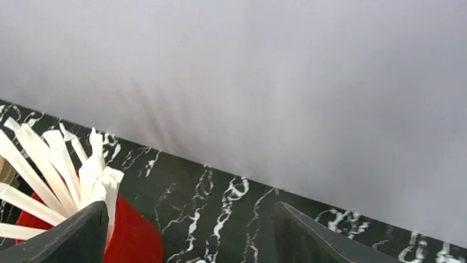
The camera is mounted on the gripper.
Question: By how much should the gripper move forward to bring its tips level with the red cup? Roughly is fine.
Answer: Around 74 millimeters

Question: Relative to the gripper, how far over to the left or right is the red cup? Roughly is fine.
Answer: Left: 61 millimeters

